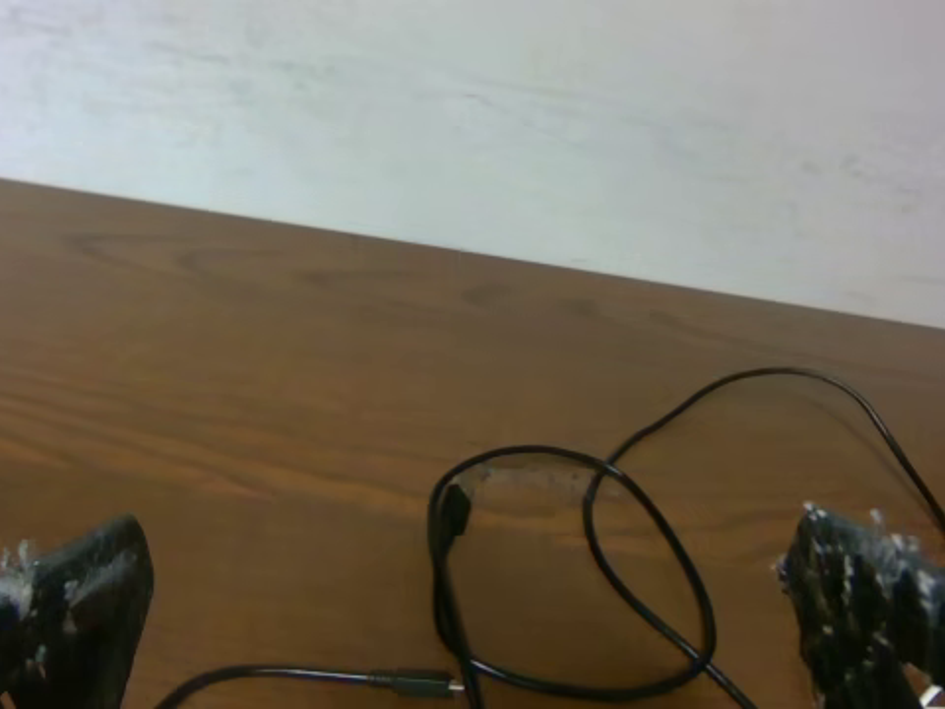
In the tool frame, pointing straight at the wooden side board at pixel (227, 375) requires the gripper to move down.
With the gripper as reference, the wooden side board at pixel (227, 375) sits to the left.
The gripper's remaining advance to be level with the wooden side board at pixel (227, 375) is 11.3 inches.
